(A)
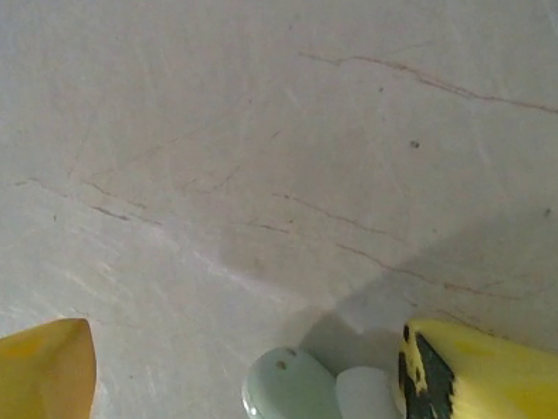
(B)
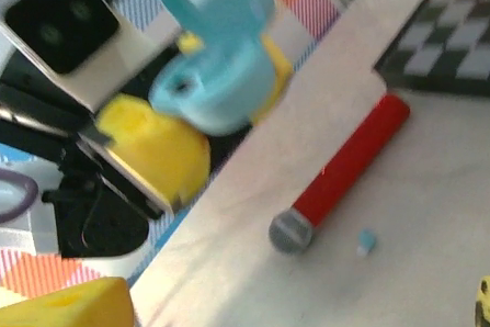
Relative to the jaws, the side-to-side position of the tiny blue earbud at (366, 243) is 0.07 m to the right.
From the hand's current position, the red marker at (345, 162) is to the right.
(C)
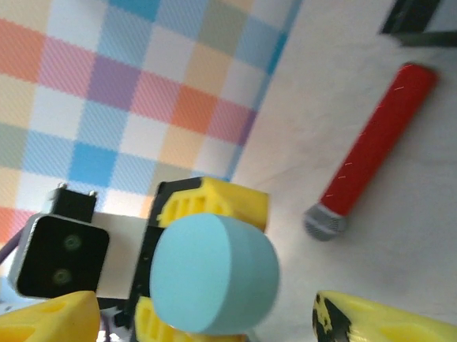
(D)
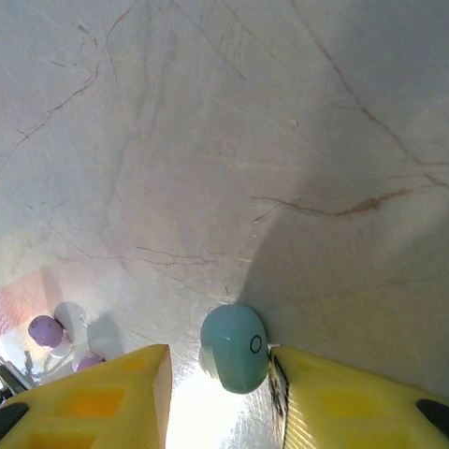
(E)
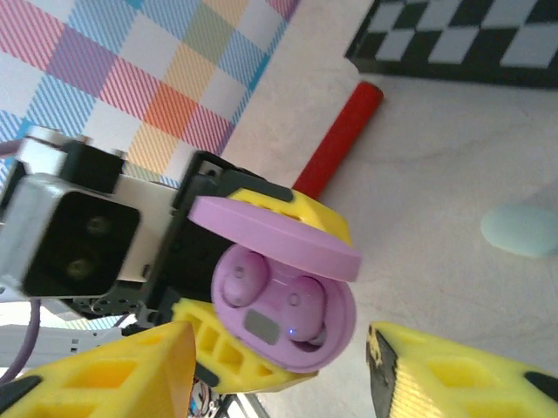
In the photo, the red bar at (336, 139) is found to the right of the gripper.
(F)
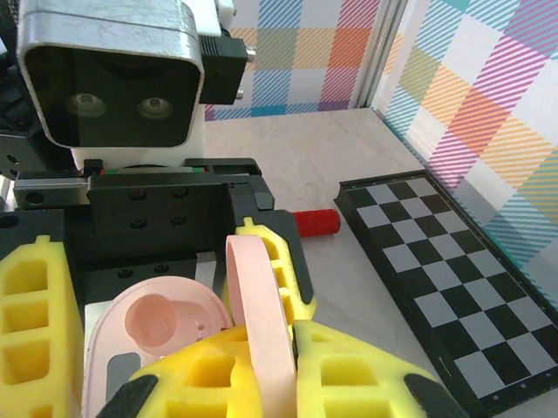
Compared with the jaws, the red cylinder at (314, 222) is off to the right.
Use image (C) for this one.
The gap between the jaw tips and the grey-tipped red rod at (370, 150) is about 0.34 m.
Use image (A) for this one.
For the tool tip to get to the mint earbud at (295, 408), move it 0.01 m to the right, 0.01 m down and 0.00 m back.
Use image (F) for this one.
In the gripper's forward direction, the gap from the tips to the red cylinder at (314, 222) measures 0.38 m.
